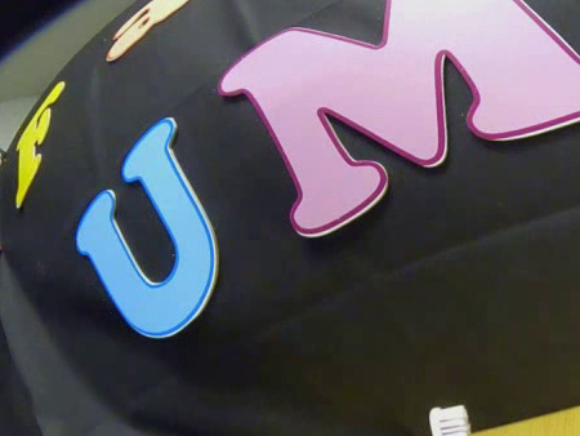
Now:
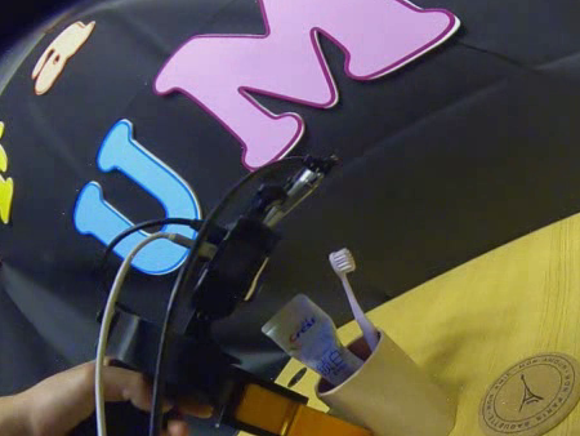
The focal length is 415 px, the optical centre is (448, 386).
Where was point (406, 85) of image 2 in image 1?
[537, 160]
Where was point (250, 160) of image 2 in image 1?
[301, 215]
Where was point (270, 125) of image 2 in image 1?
[342, 172]
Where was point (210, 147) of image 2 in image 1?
[254, 183]
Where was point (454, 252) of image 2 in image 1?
[527, 399]
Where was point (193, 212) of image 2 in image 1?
[209, 267]
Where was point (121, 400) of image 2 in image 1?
moved
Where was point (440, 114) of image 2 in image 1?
[569, 212]
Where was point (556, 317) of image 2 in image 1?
out of view
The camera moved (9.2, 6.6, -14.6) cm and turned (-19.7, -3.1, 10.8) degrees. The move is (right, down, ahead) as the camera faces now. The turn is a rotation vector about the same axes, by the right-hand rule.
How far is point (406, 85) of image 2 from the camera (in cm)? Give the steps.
Same point in image 1: (537, 160)
Lens distortion: too large to triangulate
Estimated depth ≈ 36.7 cm
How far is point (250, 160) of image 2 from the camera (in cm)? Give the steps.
Same point in image 1: (301, 215)
Lens distortion: too large to triangulate
Estimated depth ≈ 45.6 cm
